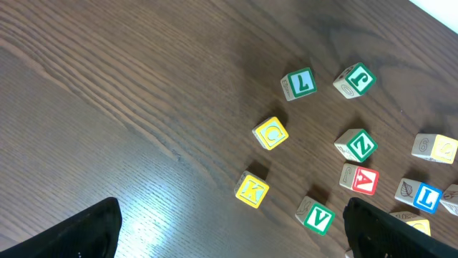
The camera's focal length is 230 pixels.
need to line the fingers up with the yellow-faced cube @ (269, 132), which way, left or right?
right

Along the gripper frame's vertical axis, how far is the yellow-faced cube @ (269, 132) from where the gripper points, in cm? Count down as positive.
5.1

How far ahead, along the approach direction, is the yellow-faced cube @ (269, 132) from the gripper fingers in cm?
17.3

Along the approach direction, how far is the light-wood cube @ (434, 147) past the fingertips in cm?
17.6

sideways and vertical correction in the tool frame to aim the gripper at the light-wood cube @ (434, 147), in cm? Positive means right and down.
(25.2, 7.3)

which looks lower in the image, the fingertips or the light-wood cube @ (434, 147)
the fingertips

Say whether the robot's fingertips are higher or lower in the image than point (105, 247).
higher

